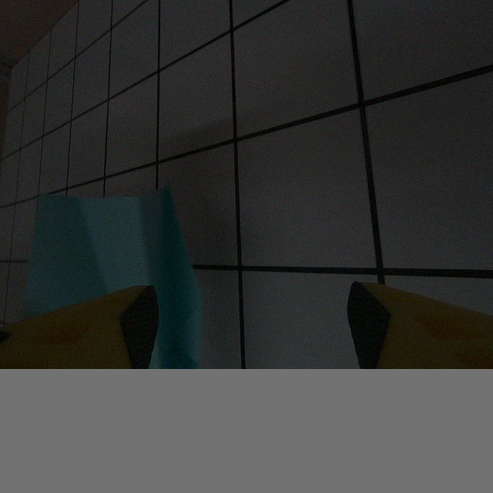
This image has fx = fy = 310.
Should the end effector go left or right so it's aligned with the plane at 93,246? left
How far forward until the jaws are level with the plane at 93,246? 8.9 cm
